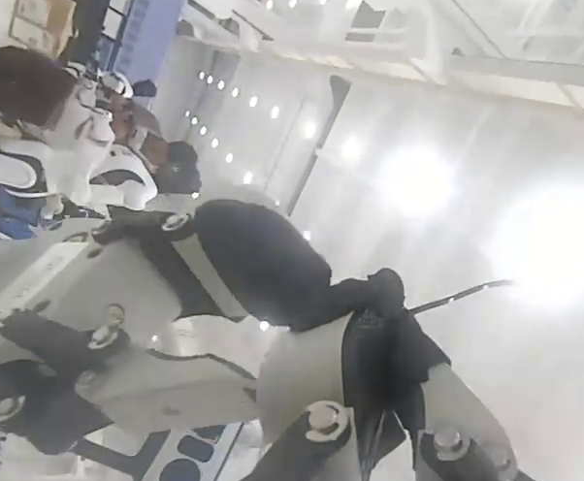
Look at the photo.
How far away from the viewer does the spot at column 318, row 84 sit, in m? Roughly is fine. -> 6.71m.
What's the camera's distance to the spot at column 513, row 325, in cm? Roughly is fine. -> 376cm.
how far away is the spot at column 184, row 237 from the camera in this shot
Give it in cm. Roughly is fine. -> 17cm.
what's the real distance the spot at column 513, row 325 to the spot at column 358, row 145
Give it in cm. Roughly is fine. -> 317cm.
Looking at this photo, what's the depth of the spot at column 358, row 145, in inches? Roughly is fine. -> 233in.
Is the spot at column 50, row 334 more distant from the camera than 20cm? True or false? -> False.
